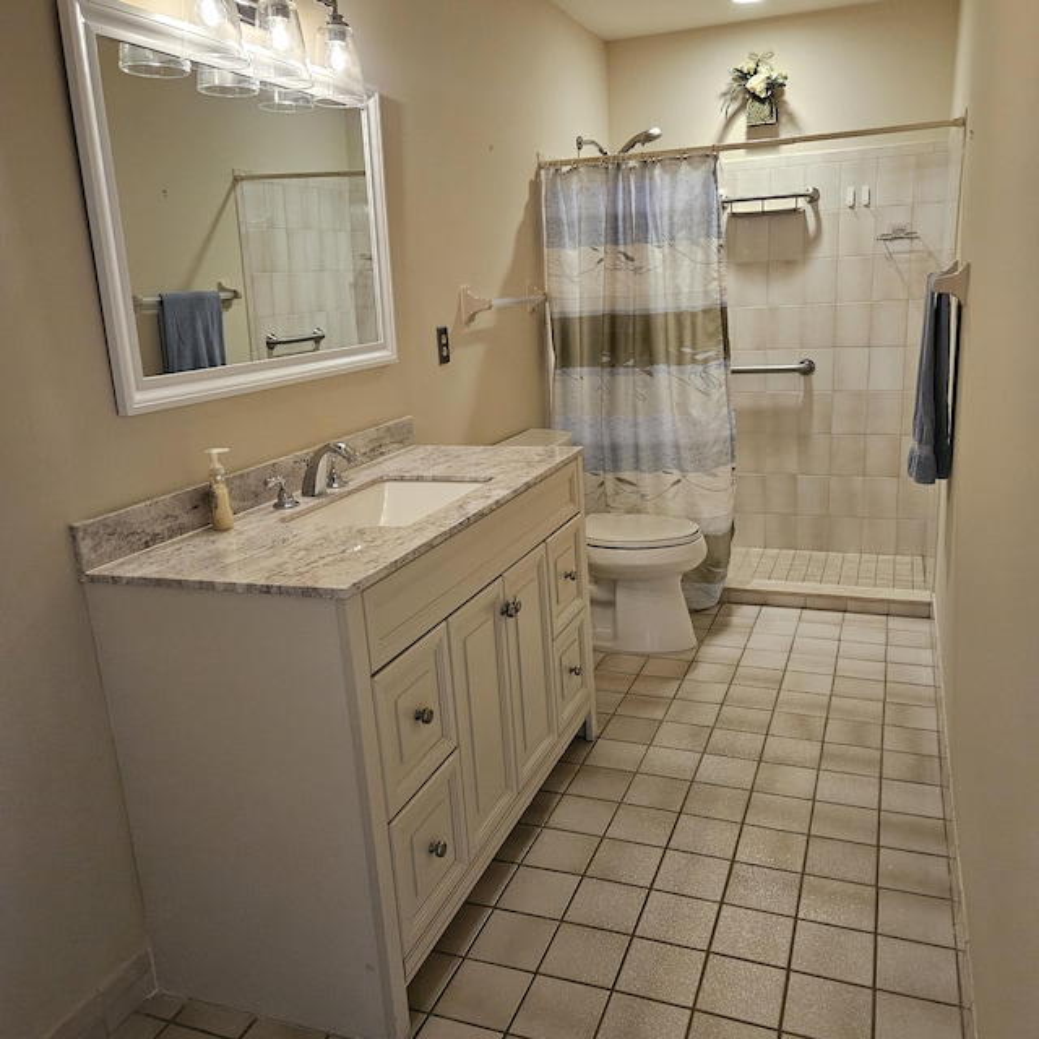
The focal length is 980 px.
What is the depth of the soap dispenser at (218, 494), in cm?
194.6
